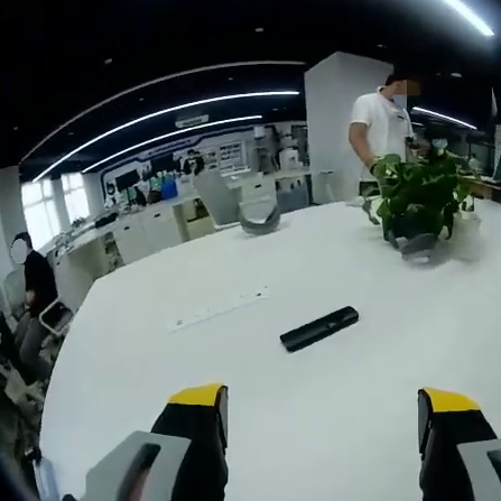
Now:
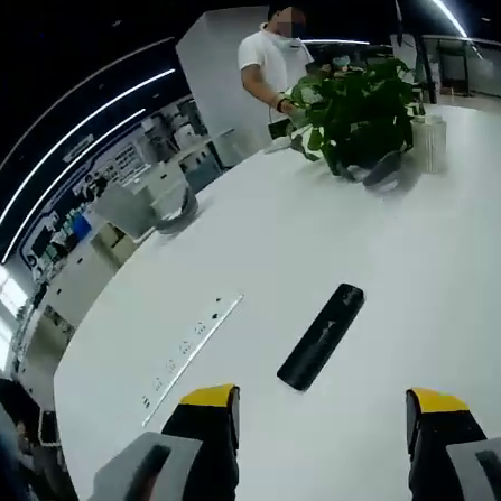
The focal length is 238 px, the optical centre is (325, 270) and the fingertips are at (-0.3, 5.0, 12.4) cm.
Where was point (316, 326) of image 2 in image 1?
[321, 321]
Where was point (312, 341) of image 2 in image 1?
[313, 328]
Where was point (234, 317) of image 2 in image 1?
[267, 301]
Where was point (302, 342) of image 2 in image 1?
[306, 326]
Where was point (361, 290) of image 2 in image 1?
[358, 315]
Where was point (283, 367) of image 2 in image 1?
[287, 333]
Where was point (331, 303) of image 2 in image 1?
[336, 313]
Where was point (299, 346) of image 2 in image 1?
[303, 327]
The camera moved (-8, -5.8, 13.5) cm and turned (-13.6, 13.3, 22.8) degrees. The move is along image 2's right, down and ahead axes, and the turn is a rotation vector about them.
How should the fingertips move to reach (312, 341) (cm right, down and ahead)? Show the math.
Same point in image 1: (313, 328)
Lens distortion: small
Without the rotation = (313, 328) rotated by (13.6, -13.3, -22.8) degrees = (271, 284)
Shift in y = 284 - 341 = -57 px
Pixels from centre = 284 - 270 = 14 px
Depth = (focal length · move down - pixels from centre · move ahead) / shift = (238 · (-5.8) - 14 · 13.5) / (-57) = (-1380.4 - 189) / (-57) = -1569.4 / (-57) = 27.5 cm
Right of the camera ≈ -1.5 cm
Down from the camera ≈ 8.5 cm
Offset = (right, down, depth) - fingertips = (-1.5, 8.5, 27.5) - (-0.3, 5.0, 12.4) = (-1.2, 3.5, 15.1) cm
Between the fingers? no
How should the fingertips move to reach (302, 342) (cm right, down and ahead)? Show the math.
Same point in image 1: (306, 326)
Lens distortion: small
Without the rotation = (306, 326) rotated by (13.6, -13.3, -22.8) degrees = (264, 285)
Shift in y = 285 - 342 = -57 px
Pixels from centre = 285 - 270 = 15 px
Depth = (focal length · move down - pixels from centre · move ahead) / shift = (238 · (-5.8) - 15 · 13.5) / (-57) = (-1380.4 - 202.5) / (-57) = -1582.9 / (-57) = 27.8 cm
Right of the camera ≈ -2.8 cm
Down from the camera ≈ 8.7 cm
Offset = (right, down, depth) - fingertips = (-2.8, 8.7, 27.8) - (-0.3, 5.0, 12.4) = (-2.5, 3.7, 15.4) cm
Between the fingers? no
